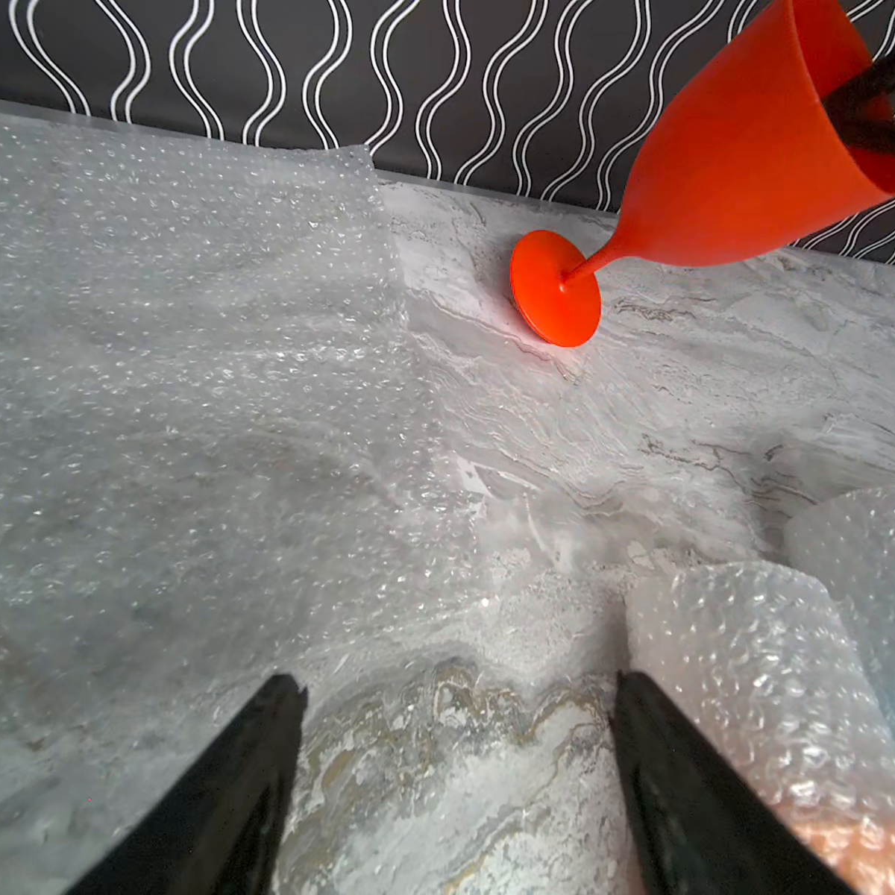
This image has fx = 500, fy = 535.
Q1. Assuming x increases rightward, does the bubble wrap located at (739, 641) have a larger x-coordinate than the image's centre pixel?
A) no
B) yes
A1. B)

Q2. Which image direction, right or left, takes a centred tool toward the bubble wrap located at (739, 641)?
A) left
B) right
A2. B)

